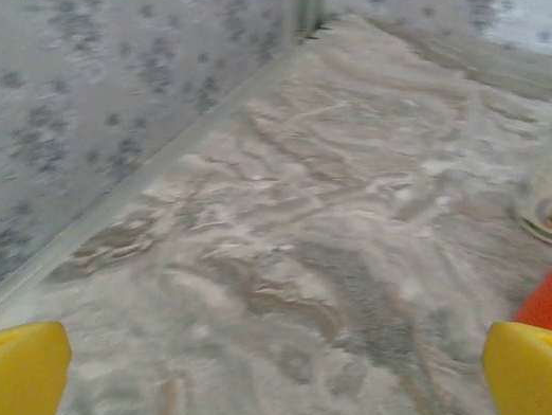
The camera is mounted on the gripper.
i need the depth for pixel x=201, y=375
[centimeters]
19.9
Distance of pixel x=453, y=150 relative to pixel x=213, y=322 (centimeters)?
21.4
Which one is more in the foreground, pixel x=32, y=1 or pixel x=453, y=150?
pixel x=32, y=1
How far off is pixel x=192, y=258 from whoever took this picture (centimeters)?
24.5
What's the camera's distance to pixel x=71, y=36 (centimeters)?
26.2
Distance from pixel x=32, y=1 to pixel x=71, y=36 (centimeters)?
3.2
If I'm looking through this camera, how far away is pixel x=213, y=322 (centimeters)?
21.8
